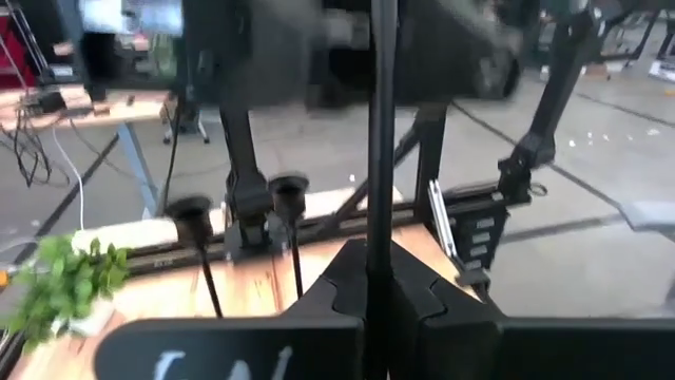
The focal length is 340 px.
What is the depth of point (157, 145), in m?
3.312
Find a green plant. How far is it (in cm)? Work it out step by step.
Location: (58, 285)
Edge pixels: (37, 252), (88, 315)
Size in pixels = sqrt((88 - 37)^2 + (315 - 252)^2) = 81 px
True size: about 10.9 cm
Depth = focal length * true size / size in pixels = 340 * 10.9 / 81 = 45.8 cm
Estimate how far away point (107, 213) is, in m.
2.326
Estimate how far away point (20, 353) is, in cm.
51.8
